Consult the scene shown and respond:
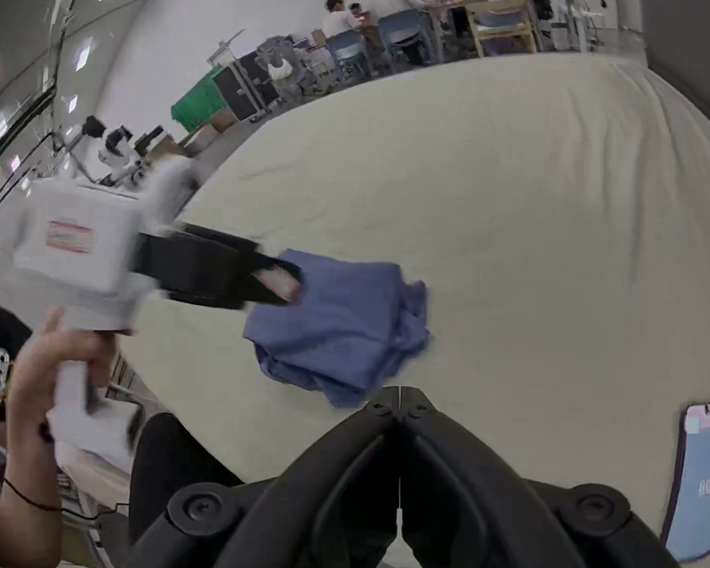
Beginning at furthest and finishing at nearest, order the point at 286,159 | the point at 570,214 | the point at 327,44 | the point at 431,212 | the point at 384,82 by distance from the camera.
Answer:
the point at 327,44, the point at 384,82, the point at 286,159, the point at 431,212, the point at 570,214

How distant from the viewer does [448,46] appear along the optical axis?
2.87 m

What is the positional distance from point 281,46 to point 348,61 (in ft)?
2.92

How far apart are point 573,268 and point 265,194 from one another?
756mm

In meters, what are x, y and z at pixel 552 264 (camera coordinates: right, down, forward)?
(0.235, -0.022, 0.286)

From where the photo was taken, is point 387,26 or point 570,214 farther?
point 387,26

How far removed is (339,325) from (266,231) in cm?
40.5

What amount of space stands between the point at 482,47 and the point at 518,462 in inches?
125.77

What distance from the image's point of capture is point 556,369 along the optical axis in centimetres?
22.5

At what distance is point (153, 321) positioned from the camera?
67.3 cm

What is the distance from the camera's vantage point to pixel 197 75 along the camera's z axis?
631.7 centimetres

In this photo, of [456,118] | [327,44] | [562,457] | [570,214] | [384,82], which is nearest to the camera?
[562,457]

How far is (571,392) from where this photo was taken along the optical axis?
20.5 cm

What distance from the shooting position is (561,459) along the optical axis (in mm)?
177

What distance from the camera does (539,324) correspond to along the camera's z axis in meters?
0.26

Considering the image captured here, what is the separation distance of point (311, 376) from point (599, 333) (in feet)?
1.07

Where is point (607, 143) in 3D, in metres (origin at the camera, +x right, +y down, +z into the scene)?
(0.453, -0.261, 0.337)

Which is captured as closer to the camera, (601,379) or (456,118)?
(601,379)

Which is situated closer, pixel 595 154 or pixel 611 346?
pixel 611 346

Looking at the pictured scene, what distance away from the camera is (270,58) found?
2773 millimetres

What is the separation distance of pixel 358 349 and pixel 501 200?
0.30 metres

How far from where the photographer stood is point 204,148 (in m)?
6.18

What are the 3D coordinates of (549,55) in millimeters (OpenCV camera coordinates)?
(714, -894, 683)
